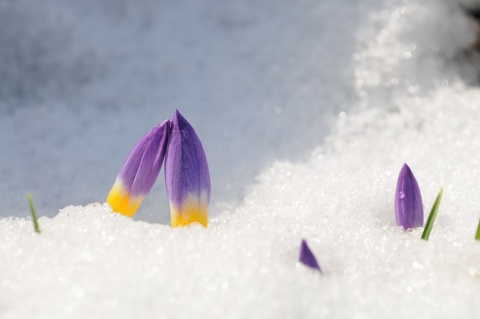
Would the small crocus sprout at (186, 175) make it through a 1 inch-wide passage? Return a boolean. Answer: true
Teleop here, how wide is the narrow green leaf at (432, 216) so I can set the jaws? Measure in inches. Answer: 0.1
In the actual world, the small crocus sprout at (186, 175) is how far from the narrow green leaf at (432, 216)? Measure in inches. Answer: 3.3
